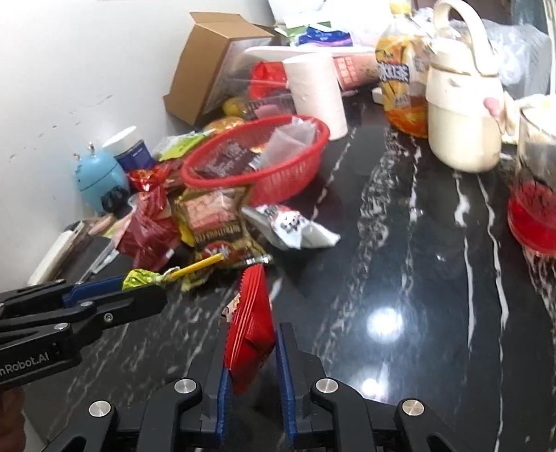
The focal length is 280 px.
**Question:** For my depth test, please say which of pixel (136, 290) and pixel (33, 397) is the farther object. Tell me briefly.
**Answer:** It's pixel (33, 397).

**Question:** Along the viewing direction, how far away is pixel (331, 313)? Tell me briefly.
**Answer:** Pixel (331, 313) sits about 0.195 m away.

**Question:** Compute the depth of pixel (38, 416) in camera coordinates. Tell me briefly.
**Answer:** Looks like 0.156 m.

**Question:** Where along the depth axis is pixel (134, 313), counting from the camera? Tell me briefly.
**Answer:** Around 0.136 m.

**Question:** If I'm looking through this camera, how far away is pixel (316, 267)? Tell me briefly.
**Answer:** Pixel (316, 267) sits about 0.232 m away.

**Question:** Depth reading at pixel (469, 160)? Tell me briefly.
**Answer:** I'd say 0.260 m.

